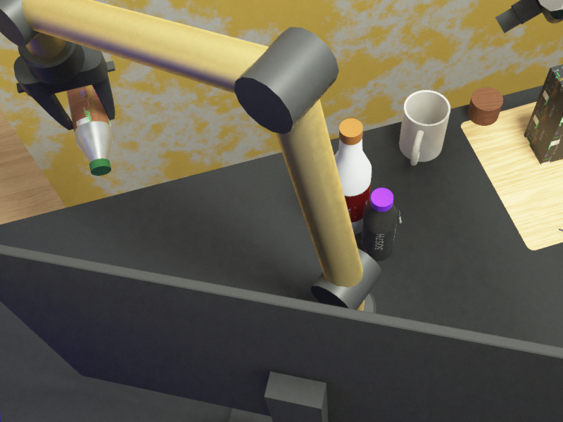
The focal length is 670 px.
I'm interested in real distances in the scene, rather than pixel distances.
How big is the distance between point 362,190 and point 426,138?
17.8cm

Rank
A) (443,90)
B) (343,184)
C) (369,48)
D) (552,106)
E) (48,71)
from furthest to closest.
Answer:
(443,90) > (369,48) > (552,106) > (343,184) > (48,71)

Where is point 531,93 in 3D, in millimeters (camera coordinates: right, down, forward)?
(429, -202, 1150)

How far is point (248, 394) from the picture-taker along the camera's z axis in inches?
29.56

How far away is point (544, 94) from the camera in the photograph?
1.003 m

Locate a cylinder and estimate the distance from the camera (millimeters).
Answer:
(485,106), 1092 millimeters

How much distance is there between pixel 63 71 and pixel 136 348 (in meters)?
0.373

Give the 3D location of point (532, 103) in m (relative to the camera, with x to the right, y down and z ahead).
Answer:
(0.426, -0.182, 1.137)

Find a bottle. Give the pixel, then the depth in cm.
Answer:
(91, 128), 99.4 cm

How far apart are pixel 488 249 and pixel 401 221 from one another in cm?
13.5

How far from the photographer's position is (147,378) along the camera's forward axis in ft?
2.606

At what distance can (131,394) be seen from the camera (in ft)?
3.053

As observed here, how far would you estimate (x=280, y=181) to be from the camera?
1.094 metres

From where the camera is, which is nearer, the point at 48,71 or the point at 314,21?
the point at 48,71

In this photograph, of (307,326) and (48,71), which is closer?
(307,326)

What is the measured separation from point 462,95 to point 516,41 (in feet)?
0.623

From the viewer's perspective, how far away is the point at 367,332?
1.656ft

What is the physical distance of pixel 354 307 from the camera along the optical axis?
836 mm

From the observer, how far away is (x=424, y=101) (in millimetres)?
1067
